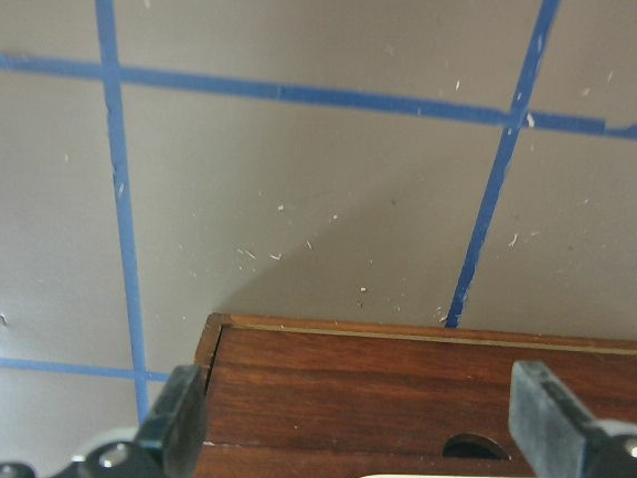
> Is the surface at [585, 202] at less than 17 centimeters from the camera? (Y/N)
N.
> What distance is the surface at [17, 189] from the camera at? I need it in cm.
Around 34.0 centimeters.
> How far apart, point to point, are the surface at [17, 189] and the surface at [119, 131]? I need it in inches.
About 3.4 inches apart.
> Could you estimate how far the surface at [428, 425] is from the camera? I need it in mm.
Its depth is about 312 millimeters.
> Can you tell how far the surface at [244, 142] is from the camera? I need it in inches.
Maybe 12.6 inches.
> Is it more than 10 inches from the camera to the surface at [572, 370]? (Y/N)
Y.
